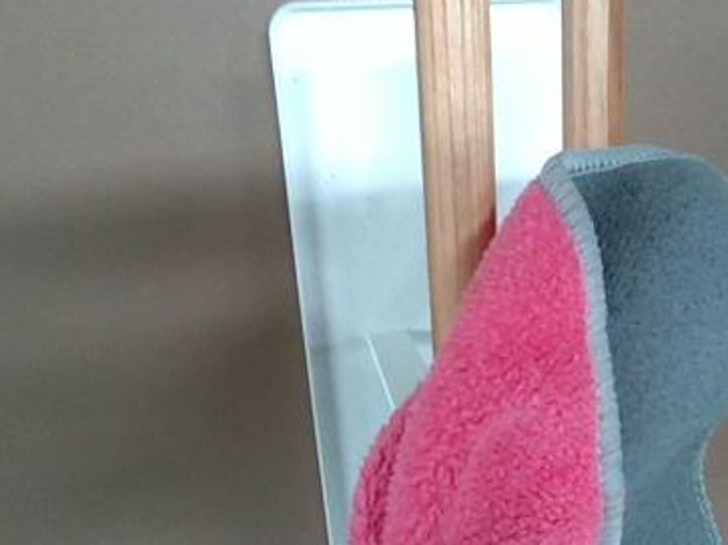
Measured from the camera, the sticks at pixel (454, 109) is 0.151 m away.
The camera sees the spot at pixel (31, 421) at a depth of 0.286 m.
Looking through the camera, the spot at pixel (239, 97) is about 0.267 m away.
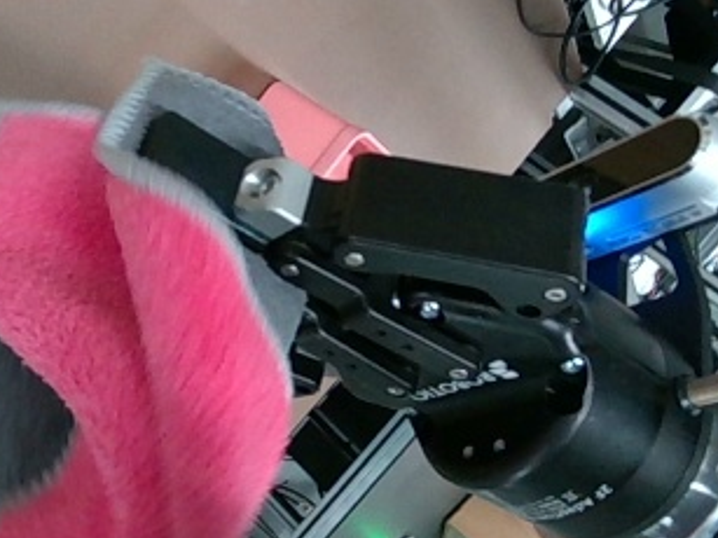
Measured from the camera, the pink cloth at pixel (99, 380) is 0.177 m away.
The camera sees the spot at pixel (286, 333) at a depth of 0.256 m.
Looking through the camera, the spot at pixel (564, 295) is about 0.235 m away.
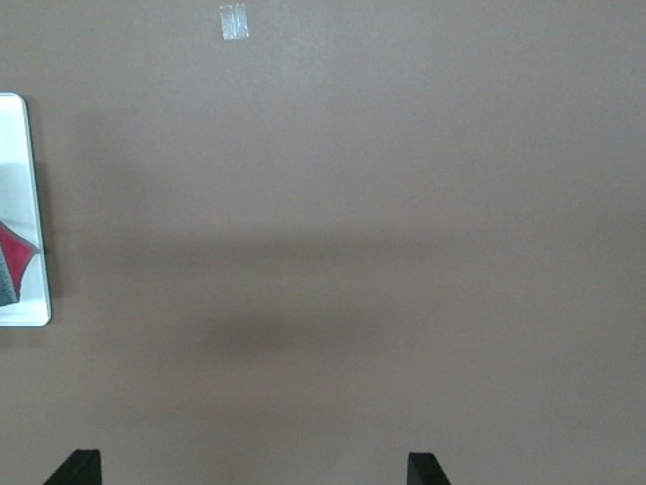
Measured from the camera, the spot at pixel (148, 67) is 0.488 m away.
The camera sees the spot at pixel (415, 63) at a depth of 0.505 m.
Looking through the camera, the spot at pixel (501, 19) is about 0.502 m away.
